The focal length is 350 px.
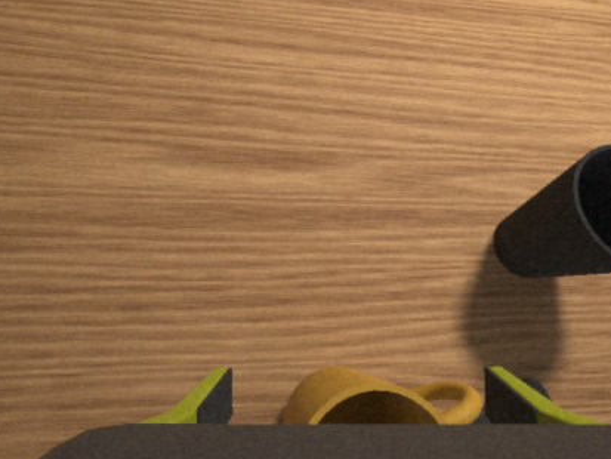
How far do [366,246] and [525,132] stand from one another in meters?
0.201

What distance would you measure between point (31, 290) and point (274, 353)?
170 mm

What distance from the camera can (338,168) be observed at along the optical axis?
11.81 inches

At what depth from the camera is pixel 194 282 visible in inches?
10.31

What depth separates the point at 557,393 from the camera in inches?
10.18

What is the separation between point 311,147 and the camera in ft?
0.996

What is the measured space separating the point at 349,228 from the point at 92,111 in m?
0.227

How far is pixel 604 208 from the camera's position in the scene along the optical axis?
0.248 metres

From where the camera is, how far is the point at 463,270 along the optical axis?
282mm

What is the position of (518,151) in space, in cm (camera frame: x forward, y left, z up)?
(32.2, -20.0, 7.3)

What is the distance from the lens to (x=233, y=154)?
0.968ft

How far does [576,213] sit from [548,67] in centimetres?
24.7

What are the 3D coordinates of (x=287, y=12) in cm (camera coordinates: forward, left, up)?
(34.6, 1.7, 20.9)

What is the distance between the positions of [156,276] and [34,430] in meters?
0.114

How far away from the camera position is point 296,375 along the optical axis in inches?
9.77

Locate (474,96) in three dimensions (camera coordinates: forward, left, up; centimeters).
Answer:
(33.6, -16.4, 12.9)

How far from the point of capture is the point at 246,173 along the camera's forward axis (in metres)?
0.291

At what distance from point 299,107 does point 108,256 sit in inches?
7.63
